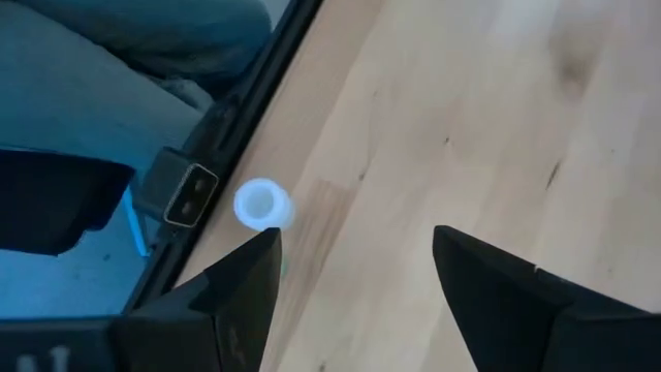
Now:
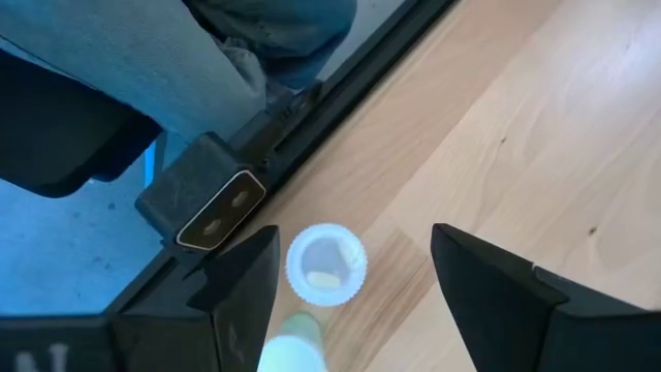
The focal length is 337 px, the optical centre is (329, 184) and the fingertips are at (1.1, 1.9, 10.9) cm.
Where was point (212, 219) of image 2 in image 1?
[185, 201]
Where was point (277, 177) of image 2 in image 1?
[225, 167]
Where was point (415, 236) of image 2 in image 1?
[330, 179]
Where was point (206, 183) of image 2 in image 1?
[174, 178]
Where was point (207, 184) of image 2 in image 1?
[175, 179]
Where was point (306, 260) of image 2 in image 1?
[248, 204]
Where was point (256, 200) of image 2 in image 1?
[213, 186]
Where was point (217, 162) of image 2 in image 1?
[177, 164]
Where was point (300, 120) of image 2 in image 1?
[229, 123]
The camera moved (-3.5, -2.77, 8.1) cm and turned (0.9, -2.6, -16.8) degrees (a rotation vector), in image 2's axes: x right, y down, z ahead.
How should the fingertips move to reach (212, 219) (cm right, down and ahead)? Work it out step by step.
Match in image 1: (185, 201)
Lens distortion: small
Without the rotation = (185, 201) rotated by (-0.9, 2.6, 16.8) degrees = (203, 166)
Parallax in y = 166 - 219 = -53 px
Pixels from centre = 166 - 184 = -18 px
Depth = (focal length * move down - pixels from centre * move ahead) / parallax = (337 * (-2.77) - (-18) * 8.1) / (-53) = (-933.49 - (-145.8)) / (-53) = -787.69 / (-53) = 14.9 cm
Right of the camera = (x - centre x) * depth / focal length = (212 - 329) * 14.9 / 337 = -5.2 cm
Down from the camera = (y - centre y) * depth / focal length = (219 - 184) * 14.9 / 337 = 1.5 cm
Offset = (right, down, depth) - fingertips = (-5.2, 1.5, 14.9) - (1.1, 1.9, 10.9) = (-6.3, -0.4, 4.0) cm
Between the fingers? no
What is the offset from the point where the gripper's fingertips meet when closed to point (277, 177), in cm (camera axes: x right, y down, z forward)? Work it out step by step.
Match in image 1: (225, 167)
Lens distortion: small
Without the rotation = (225, 167) rotated by (-0.9, 2.6, 16.8) degrees = (250, 146)
Parallax in y = 146 - 177 = -31 px
Pixels from centre = 146 - 184 = -38 px
Depth = (focal length * move down - pixels from centre * move ahead) / parallax = (337 * (-2.77) - (-38) * 8.1) / (-31) = (-933.49 - (-307.8)) / (-31) = -625.69 / (-31) = 20.2 cm
Right of the camera = (x - centre x) * depth / focal length = (277 - 329) * 20.2 / 337 = -3.1 cm
Down from the camera = (y - centre y) * depth / focal length = (177 - 184) * 20.2 / 337 = -0.4 cm
Offset = (right, down, depth) - fingertips = (-3.1, -0.4, 20.2) - (1.1, 1.9, 10.9) = (-4.2, -2.3, 9.3) cm
Between the fingers? no
